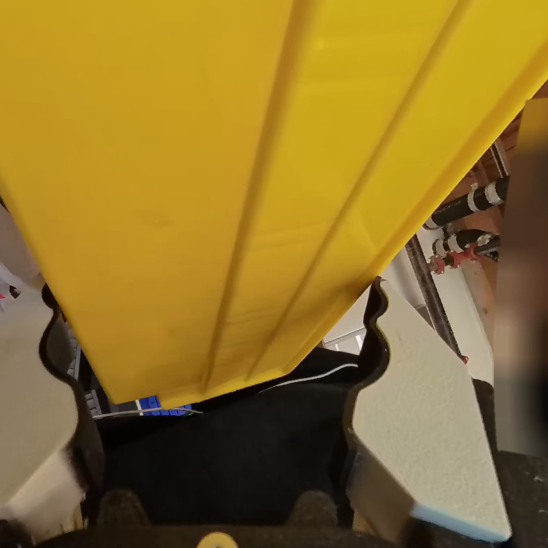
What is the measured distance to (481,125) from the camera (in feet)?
0.319

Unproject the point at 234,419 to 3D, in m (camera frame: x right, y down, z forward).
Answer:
(-0.035, 0.118, 0.295)

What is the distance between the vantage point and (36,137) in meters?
0.062

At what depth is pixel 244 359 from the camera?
174 millimetres

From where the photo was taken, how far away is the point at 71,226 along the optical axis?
0.079 m

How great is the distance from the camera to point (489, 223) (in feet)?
7.431

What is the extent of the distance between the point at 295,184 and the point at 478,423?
63mm

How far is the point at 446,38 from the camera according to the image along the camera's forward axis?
7.6 cm

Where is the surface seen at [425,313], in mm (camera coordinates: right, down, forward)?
(777, 225, 2145)

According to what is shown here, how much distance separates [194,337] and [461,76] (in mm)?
108

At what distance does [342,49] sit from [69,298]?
0.086 m

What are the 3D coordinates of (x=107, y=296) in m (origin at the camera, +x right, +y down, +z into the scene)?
(-0.048, 0.007, 0.101)

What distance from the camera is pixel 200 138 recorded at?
0.076 m

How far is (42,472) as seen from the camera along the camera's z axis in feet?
0.186

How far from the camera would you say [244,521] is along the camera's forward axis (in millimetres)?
235
